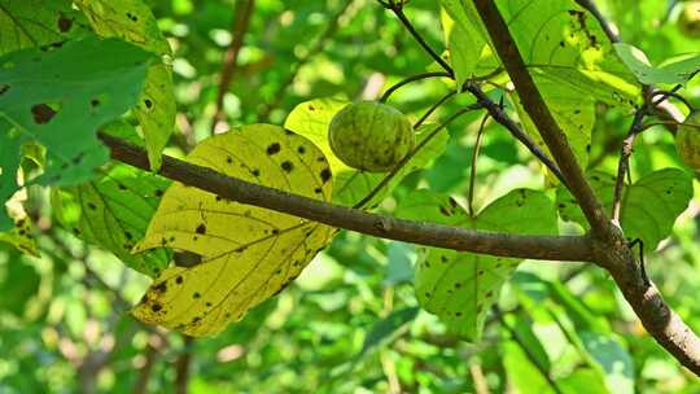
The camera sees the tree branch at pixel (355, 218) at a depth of 61.9 cm.
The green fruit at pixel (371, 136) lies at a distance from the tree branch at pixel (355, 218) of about 7.1 cm.
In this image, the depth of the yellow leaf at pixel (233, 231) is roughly 71.4 cm.
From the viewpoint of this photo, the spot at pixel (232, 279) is 72.1 cm away.
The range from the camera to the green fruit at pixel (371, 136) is 68.2 cm.
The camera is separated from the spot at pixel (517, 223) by 79.9 cm.
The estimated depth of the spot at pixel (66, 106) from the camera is 55.2 cm.
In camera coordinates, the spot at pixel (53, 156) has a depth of 53.5 cm.
